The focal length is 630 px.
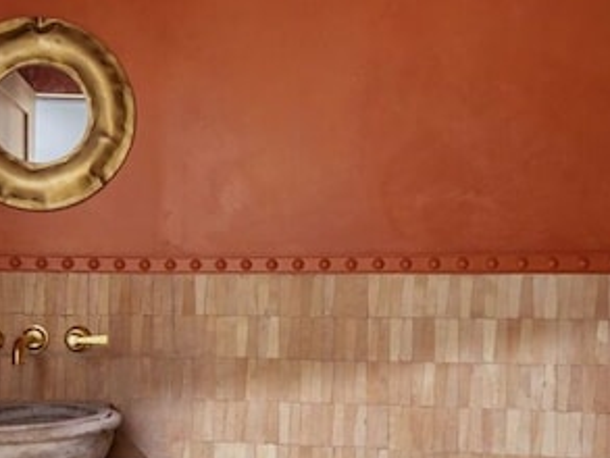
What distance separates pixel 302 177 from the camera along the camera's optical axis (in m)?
1.59

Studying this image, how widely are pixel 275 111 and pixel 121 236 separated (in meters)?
0.48

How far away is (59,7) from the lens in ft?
5.11

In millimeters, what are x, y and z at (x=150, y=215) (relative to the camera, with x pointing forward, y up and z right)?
(1544, 31, -384)

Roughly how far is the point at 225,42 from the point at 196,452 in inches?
39.5

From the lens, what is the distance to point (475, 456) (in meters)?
1.51

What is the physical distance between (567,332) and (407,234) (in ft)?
1.41

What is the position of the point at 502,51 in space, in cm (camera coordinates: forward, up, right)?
(163, 41, 45)

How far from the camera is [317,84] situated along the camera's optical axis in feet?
5.28

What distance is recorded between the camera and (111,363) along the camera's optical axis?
1478mm

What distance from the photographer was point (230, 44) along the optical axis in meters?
1.60

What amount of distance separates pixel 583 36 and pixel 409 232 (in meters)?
0.60

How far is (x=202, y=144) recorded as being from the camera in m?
1.57

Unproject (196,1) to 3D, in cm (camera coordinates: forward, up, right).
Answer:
(160, 55, -27)

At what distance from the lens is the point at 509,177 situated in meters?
1.60

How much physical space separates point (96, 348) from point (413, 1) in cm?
113

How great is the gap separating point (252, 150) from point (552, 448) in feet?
3.26

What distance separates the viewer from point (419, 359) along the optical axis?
5.04 ft
